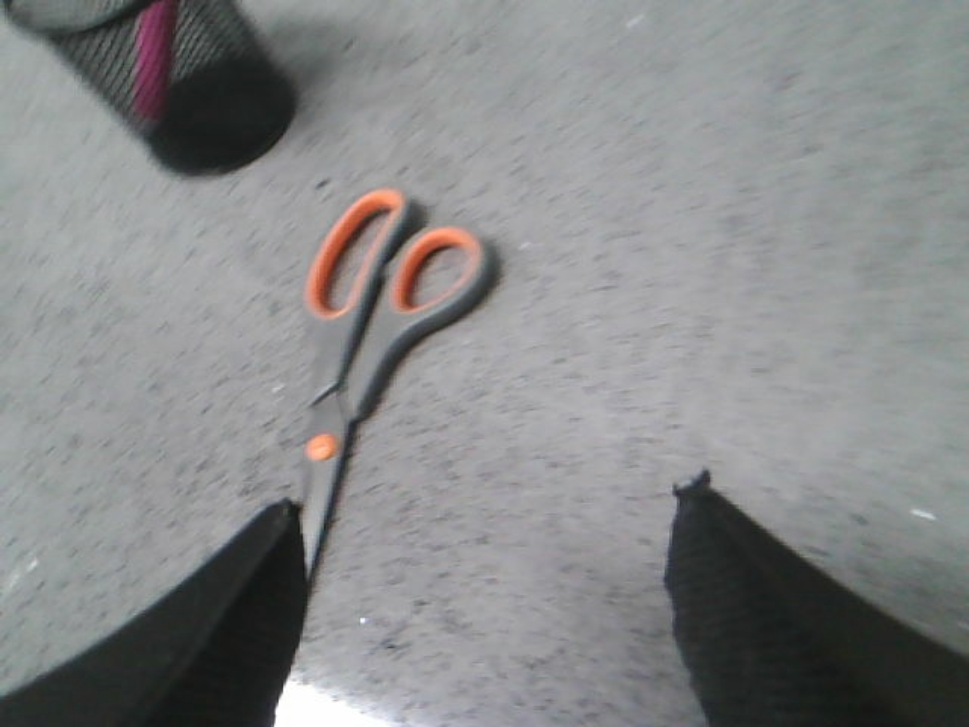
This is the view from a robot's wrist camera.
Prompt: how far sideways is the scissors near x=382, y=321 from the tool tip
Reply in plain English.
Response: It comes to 41mm to the left.

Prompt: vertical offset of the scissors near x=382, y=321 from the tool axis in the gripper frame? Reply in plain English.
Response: Move the gripper 24mm down.

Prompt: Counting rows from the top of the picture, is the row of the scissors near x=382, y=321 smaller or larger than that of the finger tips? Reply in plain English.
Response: The row number is smaller for the scissors near x=382, y=321.

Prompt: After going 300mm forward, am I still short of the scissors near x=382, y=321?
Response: no

